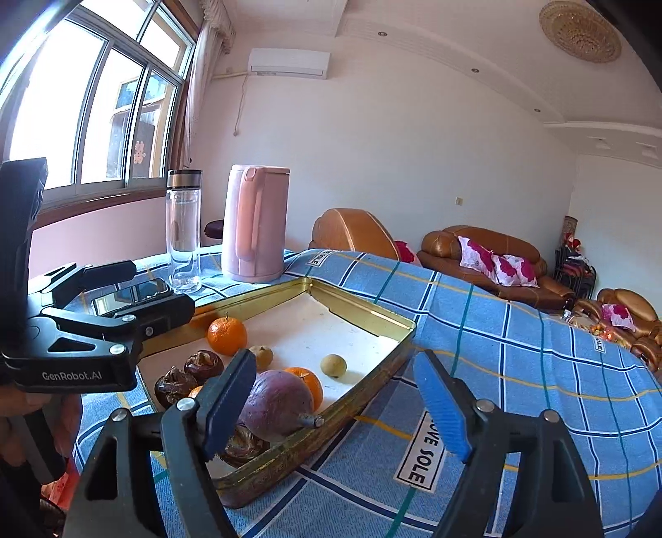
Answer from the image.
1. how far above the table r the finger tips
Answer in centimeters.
10.8
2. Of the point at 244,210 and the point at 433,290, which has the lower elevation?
point at 433,290
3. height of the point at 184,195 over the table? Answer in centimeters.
15.8
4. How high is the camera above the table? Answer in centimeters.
19.1
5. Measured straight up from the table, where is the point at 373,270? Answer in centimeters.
3.9
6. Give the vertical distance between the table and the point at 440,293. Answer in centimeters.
3.8
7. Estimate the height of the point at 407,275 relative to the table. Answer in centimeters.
4.5
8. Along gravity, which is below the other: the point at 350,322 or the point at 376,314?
point at 350,322
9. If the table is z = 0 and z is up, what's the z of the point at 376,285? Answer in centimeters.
2.3
